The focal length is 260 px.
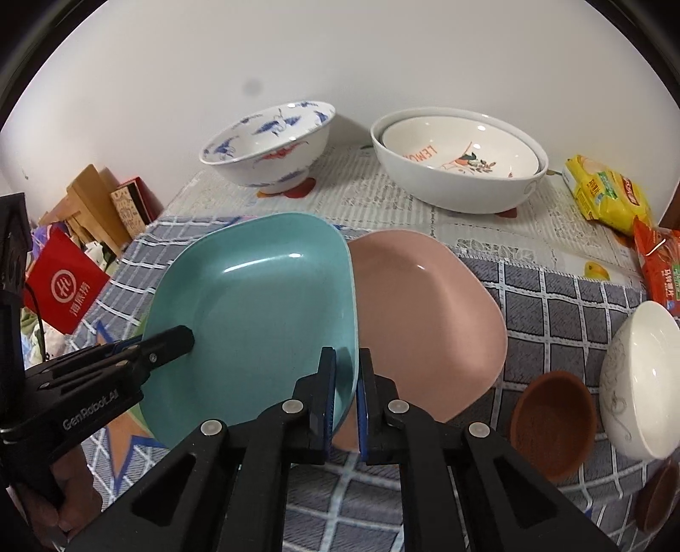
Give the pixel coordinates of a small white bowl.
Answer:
(642, 382)

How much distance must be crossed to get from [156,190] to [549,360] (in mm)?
829

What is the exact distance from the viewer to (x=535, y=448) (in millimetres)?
110

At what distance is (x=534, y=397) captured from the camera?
11.9cm

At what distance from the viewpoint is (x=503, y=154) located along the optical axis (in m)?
0.250

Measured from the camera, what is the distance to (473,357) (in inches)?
5.84

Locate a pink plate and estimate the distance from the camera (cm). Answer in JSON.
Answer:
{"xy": [429, 314], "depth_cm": 18.0}

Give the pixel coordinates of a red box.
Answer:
[64,285]

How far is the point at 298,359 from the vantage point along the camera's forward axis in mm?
135

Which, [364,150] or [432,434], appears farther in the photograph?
[364,150]

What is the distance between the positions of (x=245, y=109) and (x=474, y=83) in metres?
0.357

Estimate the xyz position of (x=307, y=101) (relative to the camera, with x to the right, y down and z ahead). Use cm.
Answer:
(-5.6, -27.6, 31.0)

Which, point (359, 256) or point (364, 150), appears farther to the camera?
point (364, 150)

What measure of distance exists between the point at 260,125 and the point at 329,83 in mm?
123

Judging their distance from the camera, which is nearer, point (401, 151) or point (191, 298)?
point (191, 298)

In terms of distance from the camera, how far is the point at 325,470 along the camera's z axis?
12.7 cm

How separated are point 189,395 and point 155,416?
0.029 metres

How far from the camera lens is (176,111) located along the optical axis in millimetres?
345

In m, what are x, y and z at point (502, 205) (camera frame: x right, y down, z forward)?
(0.141, -0.075, 0.196)

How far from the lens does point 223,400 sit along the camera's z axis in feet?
0.435
